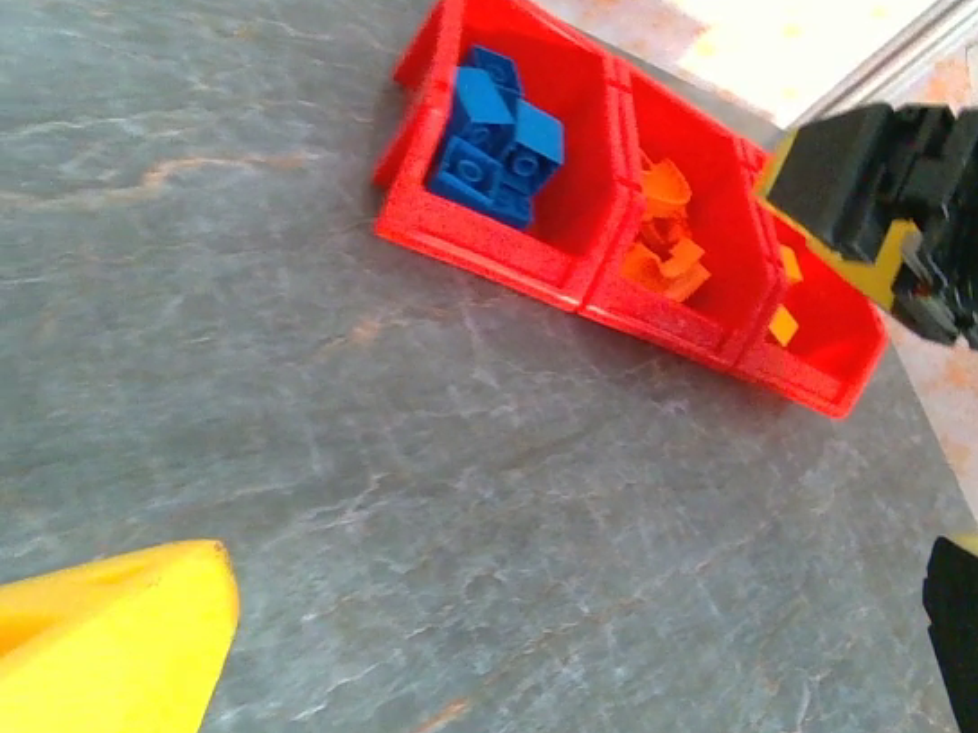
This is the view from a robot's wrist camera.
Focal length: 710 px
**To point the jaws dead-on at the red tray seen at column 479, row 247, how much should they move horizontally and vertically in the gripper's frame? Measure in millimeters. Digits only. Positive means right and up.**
(-50, -56)

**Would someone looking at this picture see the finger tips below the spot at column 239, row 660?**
no

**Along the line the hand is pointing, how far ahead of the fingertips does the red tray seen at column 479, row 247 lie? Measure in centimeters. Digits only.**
27.2

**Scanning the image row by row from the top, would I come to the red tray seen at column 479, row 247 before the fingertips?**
yes

